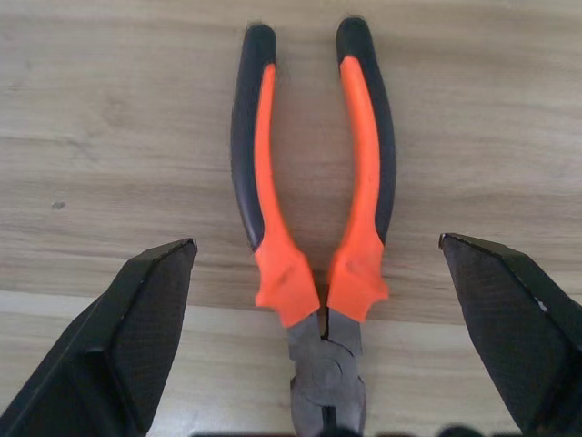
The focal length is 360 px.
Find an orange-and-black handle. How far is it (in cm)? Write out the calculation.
Pixel: (287, 287)
Endpoints: (243, 44), (289, 326)
Apparent span = √((289 − 243)² + (326 − 44)²) = 286 px
Real span ≈ 9.9 cm
Distance from the camera = focal length × real span ÷ apparent span = 360 × 9.9 ÷ 286 = 12.5 cm
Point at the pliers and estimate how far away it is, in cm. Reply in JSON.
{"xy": [328, 391], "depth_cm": 11.3}
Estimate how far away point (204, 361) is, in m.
0.134
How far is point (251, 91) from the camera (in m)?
0.123
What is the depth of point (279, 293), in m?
0.116
